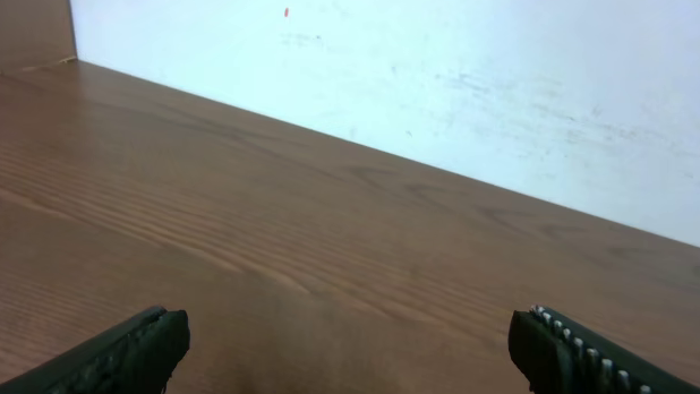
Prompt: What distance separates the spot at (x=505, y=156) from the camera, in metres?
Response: That's 0.592 m.

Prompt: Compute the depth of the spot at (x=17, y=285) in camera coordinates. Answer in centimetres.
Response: It's roughly 25.9 cm from the lens.

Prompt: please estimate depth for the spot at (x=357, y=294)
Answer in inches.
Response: About 13.1 in from the camera.

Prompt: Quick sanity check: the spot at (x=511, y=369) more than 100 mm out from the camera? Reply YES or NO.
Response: YES

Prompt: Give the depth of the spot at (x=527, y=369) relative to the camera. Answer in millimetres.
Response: About 88 mm from the camera.

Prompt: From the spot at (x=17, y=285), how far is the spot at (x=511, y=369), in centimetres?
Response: ~38.4 cm

